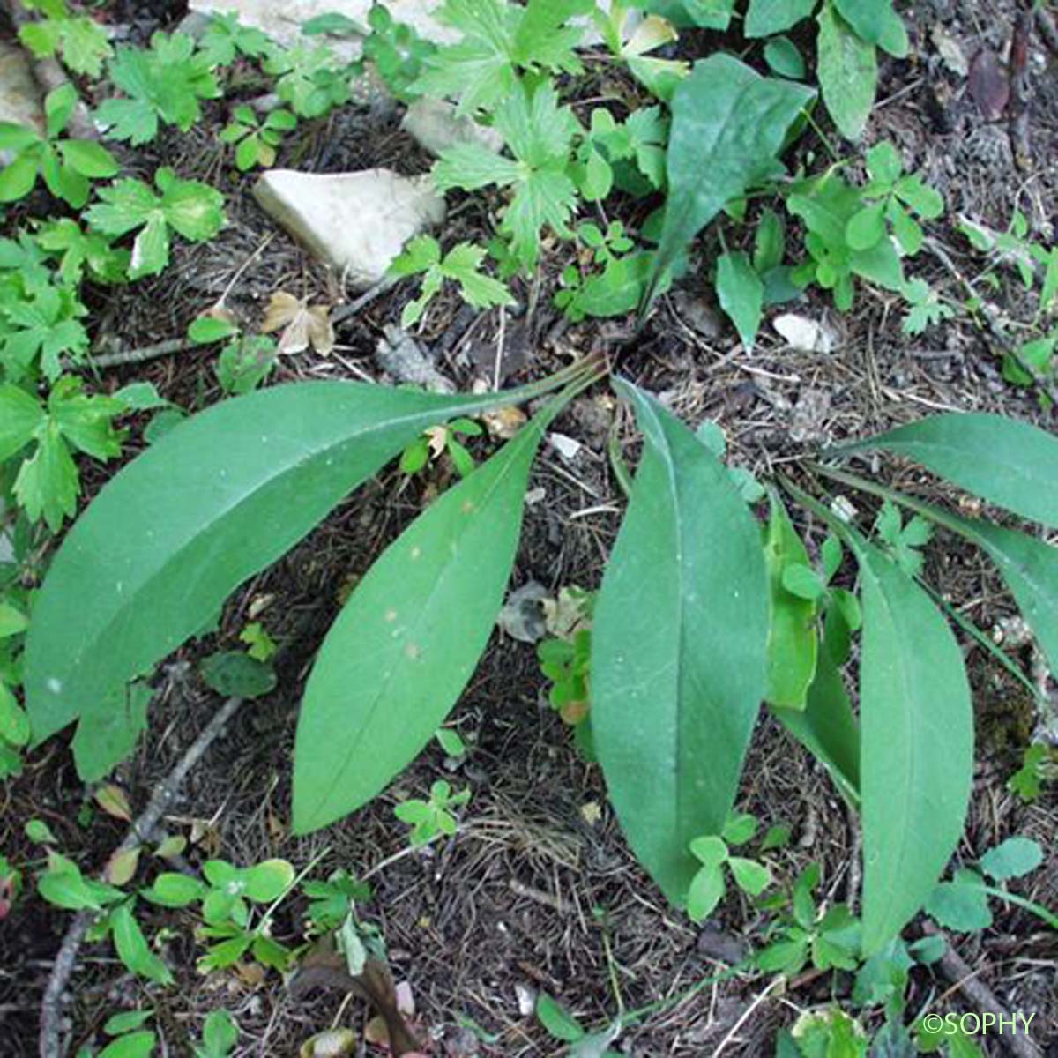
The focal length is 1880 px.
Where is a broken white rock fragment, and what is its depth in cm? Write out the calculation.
Pixel: (351, 216)
Edges: (258, 203), (440, 222)
Size in pixels = sqrt((440 - 258)**2 + (222 - 203)**2) = 183 px
Real size ~ 7.4 cm
Depth = focal length * real size / size in pixels = 1880 * 7.4 / 183 = 76.0 cm
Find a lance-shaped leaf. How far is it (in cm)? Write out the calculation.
Pixel: (676, 649)
Edges: (672, 898), (684, 428)
Size in pixels = sqrt((684 - 672)**2 + (898 - 428)**2) = 470 px
Real size ~ 15.8 cm
Depth = focal length * real size / size in pixels = 1880 * 15.8 / 470 = 63.2 cm
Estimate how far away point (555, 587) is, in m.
0.736
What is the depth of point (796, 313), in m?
0.786
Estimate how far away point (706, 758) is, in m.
0.620
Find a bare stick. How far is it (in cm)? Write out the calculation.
Pixel: (139, 353)
Edges: (85, 364), (192, 343)
Size in pixels = sqrt((192 - 85)**2 + (364 - 343)**2) = 109 px
Real size ~ 4.4 cm
Depth = focal length * real size / size in pixels = 1880 * 4.4 / 109 = 75.9 cm
